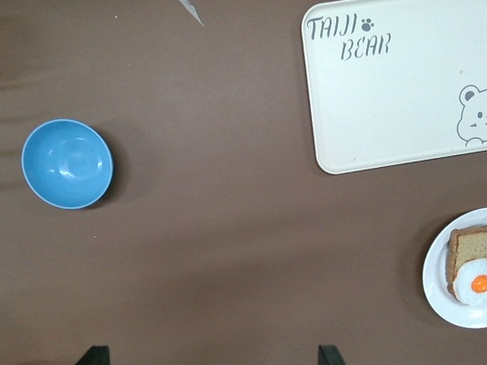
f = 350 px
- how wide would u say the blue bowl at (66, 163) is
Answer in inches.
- approximately 5.4 in
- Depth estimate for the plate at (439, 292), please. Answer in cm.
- approximately 62.9 cm
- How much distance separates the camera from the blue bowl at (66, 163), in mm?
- approximately 567 mm
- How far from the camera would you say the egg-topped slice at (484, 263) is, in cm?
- approximately 59.8 cm
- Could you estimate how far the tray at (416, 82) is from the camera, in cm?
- approximately 57.3 cm
